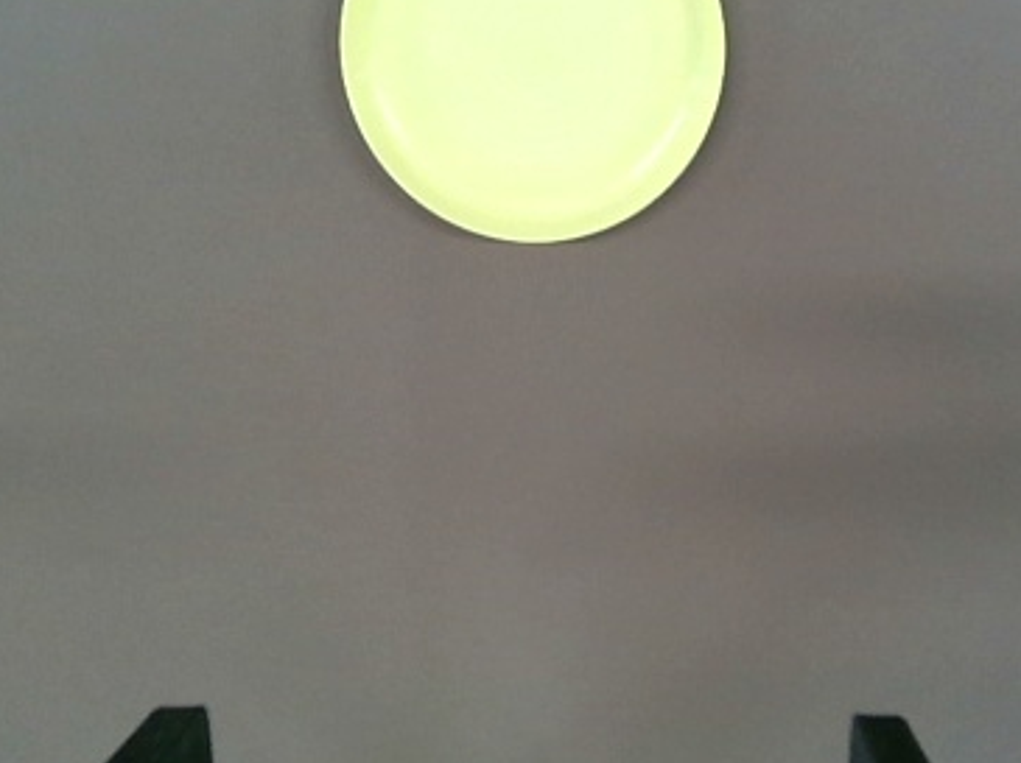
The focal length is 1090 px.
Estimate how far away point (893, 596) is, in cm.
63.7
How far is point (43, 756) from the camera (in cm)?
63.1
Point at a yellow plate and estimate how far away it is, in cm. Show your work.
Location: (530, 20)
Edge pixels: (342, 44), (723, 44)
Size in pixels = 723 − 342 = 381 px
Real size ≈ 18.3 cm
Distance = focal length × real size ÷ size in pixels = 1090 × 18.3 ÷ 381 = 52.4 cm
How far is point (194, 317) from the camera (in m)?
0.56
